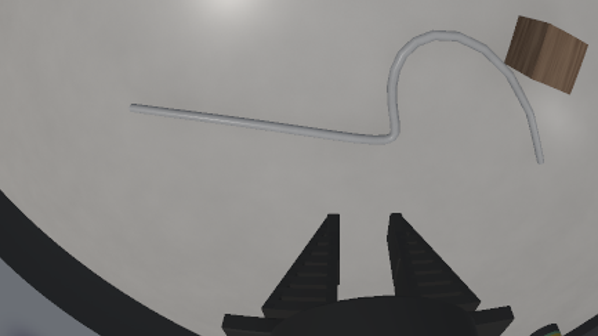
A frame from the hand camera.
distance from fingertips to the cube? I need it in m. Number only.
0.126
